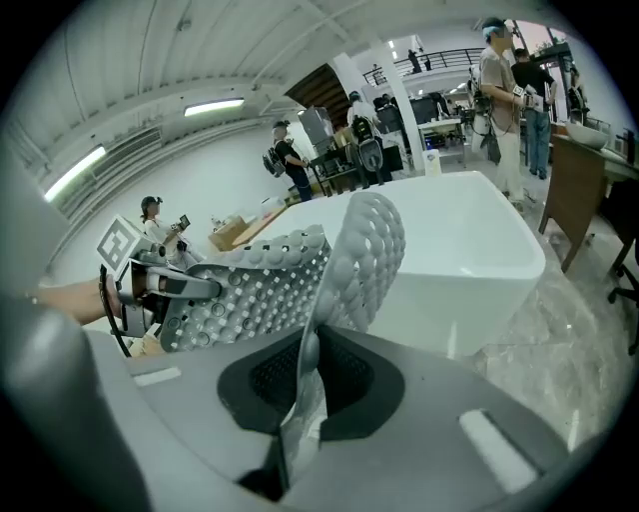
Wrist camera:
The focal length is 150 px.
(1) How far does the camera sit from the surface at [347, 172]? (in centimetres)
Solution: 286.6 cm
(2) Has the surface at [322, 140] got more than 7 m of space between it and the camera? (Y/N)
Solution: N
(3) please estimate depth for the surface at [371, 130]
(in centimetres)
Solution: 169.6 cm
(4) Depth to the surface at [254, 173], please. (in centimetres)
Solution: 344.5 cm
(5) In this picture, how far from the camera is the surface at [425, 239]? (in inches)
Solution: 15.5 in
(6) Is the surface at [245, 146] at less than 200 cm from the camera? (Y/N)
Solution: N
